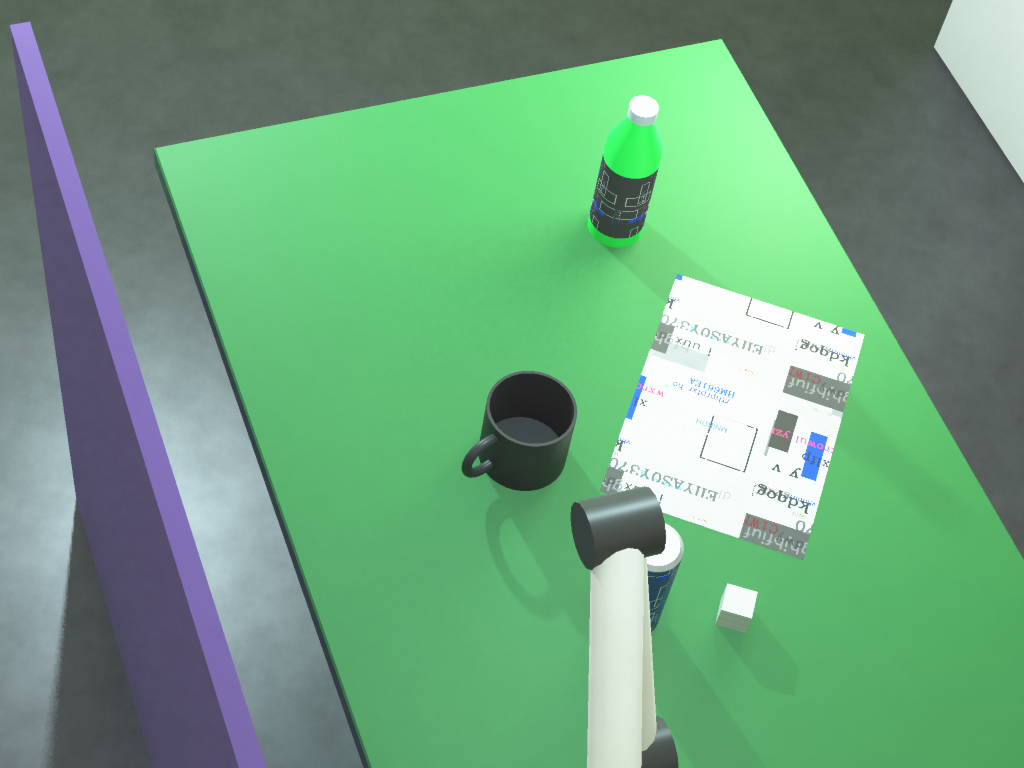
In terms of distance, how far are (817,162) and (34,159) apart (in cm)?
152.3

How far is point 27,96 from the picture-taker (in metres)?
1.865

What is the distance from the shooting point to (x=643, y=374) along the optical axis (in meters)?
1.969

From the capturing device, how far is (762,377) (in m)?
1.984

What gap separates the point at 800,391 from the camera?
1.979m

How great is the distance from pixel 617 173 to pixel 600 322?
157 mm

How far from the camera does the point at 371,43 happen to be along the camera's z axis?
3149 millimetres

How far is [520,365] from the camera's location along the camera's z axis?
1958mm

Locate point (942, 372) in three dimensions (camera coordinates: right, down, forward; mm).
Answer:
(653, -17, 2886)

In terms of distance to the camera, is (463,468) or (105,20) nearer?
(463,468)

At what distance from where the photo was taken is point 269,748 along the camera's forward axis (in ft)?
7.920

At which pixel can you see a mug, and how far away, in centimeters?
[525,421], 191.4 centimeters

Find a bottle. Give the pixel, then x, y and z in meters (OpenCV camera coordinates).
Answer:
(627, 176), at (0.120, -0.215, 1.970)

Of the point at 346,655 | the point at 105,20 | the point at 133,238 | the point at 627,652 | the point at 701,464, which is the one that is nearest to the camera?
the point at 627,652

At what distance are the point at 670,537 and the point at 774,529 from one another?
0.696 feet

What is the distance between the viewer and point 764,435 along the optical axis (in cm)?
194.2

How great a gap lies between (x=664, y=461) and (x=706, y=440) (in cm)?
5.3

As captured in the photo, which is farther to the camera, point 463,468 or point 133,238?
point 133,238

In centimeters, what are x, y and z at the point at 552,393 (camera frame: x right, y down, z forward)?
(4.0, 0.9, 187.0)
